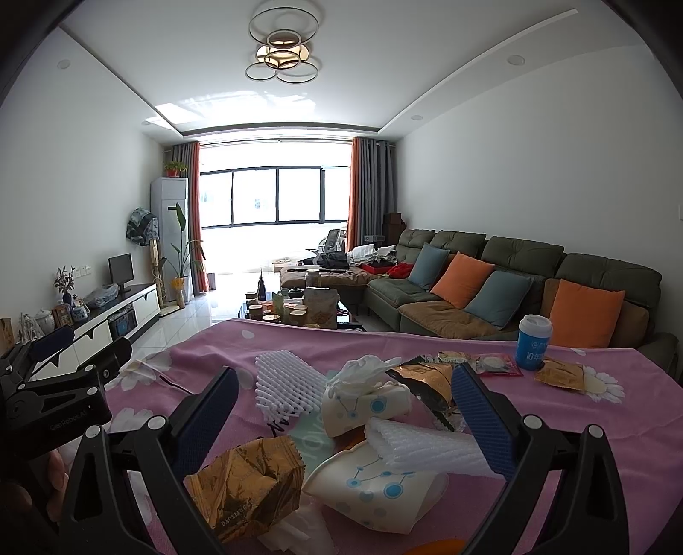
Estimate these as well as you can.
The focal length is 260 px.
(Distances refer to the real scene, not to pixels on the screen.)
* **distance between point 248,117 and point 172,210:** 1.51 m
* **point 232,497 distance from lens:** 0.11 m
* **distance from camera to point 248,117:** 2.56 m
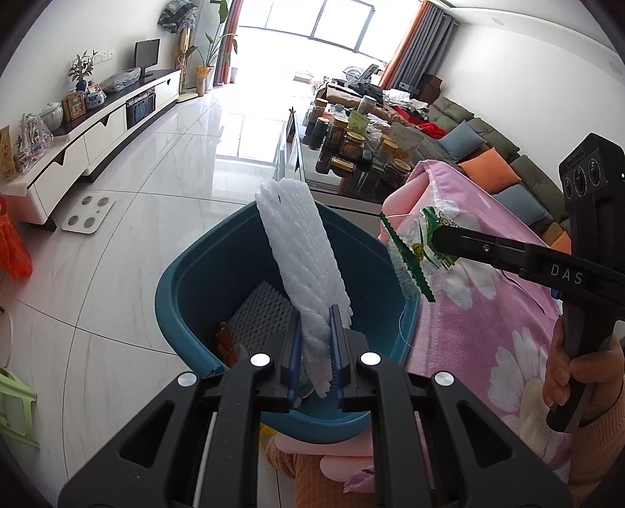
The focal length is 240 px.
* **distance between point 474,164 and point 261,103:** 2.30 m
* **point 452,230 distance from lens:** 0.14 m
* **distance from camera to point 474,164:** 1.57 m
